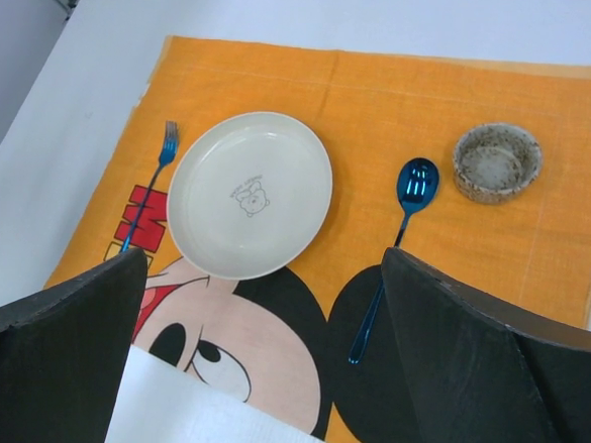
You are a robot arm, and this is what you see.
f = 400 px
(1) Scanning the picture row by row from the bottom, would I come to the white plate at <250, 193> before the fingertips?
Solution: no
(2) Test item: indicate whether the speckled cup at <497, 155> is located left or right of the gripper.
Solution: right
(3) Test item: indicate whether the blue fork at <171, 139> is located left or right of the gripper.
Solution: left
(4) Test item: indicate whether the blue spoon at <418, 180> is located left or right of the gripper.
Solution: right
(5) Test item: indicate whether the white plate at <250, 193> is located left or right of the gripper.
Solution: left
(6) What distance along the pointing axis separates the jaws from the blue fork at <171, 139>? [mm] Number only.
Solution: 324
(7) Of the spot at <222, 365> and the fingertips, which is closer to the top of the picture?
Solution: the fingertips
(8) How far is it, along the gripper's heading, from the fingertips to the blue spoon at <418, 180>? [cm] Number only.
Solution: 18.3
